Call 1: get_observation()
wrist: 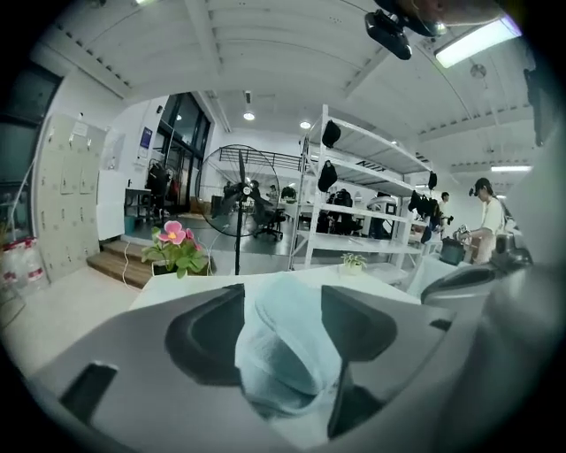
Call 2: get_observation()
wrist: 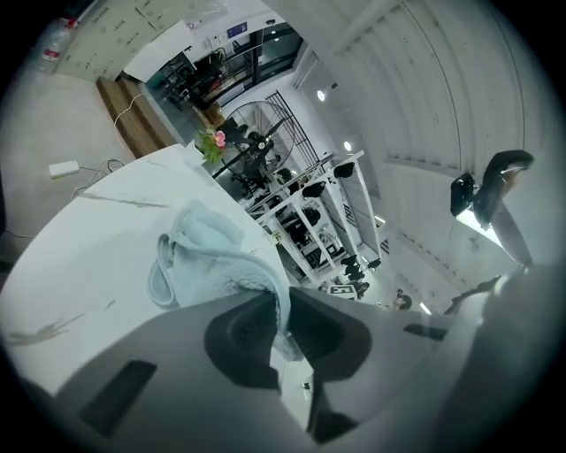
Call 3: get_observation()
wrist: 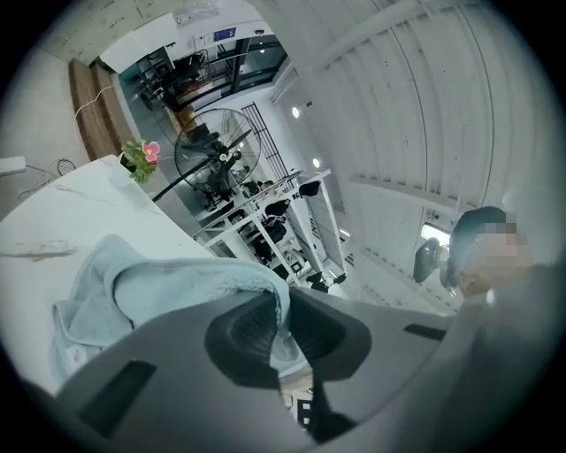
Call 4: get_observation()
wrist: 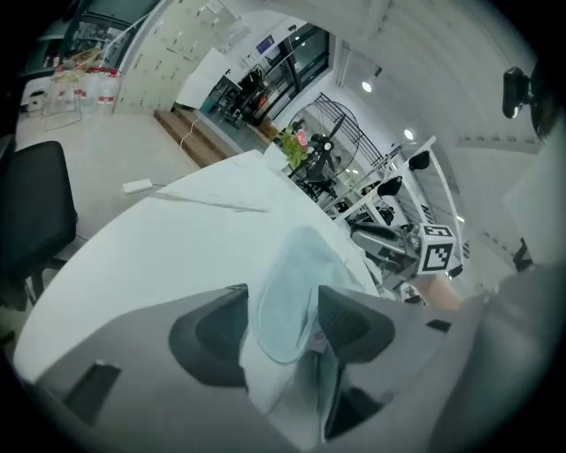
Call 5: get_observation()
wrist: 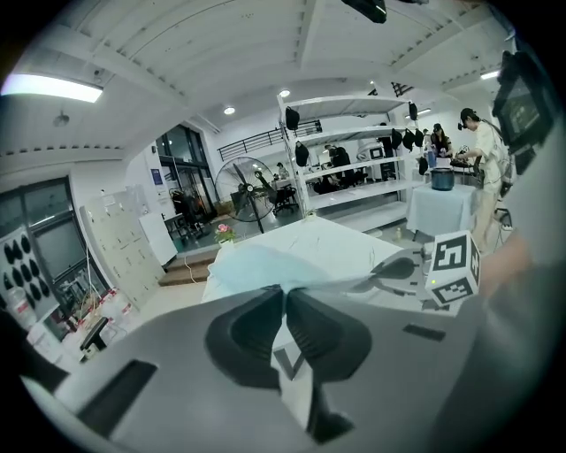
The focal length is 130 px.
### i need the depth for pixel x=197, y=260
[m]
2.07

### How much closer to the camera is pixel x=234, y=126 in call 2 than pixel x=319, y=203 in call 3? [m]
0.77

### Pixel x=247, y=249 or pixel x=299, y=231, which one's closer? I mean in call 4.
pixel x=247, y=249

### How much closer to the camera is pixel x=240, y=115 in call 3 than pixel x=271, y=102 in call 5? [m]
4.37

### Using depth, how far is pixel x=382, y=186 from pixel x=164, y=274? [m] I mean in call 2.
2.98

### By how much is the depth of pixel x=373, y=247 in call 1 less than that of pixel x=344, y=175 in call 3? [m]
0.83

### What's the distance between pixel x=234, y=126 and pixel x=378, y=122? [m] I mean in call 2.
2.14

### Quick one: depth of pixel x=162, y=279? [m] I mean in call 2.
0.14

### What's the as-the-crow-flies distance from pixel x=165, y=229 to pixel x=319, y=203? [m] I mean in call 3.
1.69

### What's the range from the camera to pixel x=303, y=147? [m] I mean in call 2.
6.54

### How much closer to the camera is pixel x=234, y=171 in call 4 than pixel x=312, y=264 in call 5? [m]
0.22

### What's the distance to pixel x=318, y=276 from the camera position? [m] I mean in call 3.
1.95

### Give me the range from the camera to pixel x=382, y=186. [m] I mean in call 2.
2.15

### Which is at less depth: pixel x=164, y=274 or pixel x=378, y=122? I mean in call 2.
pixel x=164, y=274

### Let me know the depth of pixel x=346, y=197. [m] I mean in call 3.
2.41

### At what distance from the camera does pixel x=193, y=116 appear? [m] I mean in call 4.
1.58

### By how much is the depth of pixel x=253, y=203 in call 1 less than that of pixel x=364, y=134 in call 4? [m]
4.08

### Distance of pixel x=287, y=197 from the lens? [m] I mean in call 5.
3.08

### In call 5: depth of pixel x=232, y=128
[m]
6.17

